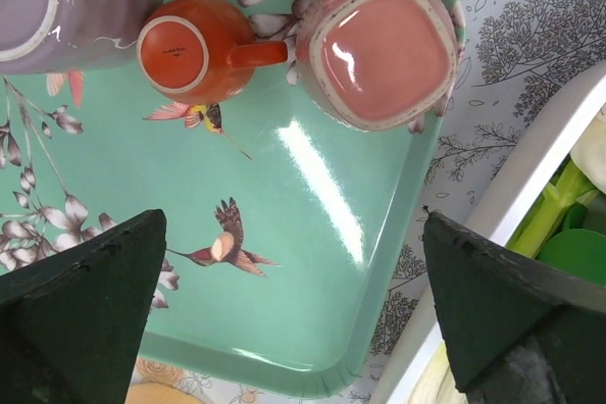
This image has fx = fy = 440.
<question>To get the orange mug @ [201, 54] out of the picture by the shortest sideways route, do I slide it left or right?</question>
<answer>Left.</answer>
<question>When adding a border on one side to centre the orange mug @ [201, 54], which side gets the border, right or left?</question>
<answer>Left.</answer>
